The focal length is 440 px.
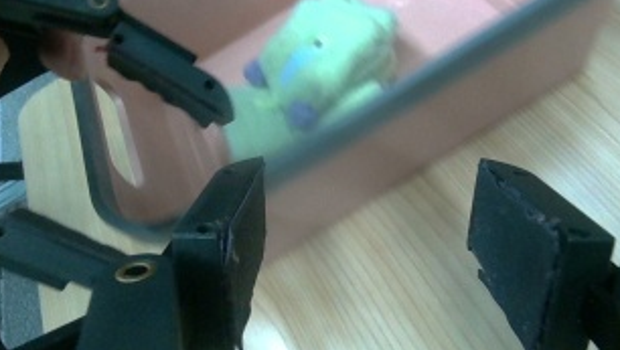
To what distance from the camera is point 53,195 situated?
1.099 feet

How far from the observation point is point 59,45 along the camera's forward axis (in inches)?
5.46

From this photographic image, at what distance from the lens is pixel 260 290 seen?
245 millimetres

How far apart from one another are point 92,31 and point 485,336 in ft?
0.64

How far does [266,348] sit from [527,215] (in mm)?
183

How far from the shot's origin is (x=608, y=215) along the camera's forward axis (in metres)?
0.20

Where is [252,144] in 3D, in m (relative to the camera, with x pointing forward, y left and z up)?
(0.238, 0.031, 0.016)

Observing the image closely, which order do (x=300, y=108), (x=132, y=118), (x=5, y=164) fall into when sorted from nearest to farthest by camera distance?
(x=300, y=108), (x=132, y=118), (x=5, y=164)

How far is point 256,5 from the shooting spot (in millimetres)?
323

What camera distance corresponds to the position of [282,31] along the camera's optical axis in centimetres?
25.5

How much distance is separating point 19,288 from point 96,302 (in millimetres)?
1389

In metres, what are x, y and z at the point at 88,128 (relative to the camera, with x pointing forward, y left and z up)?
(0.219, 0.109, 0.023)

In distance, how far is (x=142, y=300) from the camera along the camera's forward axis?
0.06 meters

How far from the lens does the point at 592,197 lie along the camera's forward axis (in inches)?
8.18

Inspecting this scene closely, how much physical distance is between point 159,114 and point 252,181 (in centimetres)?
24.6

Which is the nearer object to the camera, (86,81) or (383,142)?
(383,142)

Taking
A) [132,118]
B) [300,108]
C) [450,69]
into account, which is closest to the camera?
[450,69]

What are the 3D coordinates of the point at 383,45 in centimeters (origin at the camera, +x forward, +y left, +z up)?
(22.5, -3.8, 6.7)

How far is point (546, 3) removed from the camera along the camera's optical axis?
0.532 ft

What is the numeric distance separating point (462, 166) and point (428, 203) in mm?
28

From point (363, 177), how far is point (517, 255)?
0.14 meters

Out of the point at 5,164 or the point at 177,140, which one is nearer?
the point at 177,140

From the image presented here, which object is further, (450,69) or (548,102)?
(548,102)
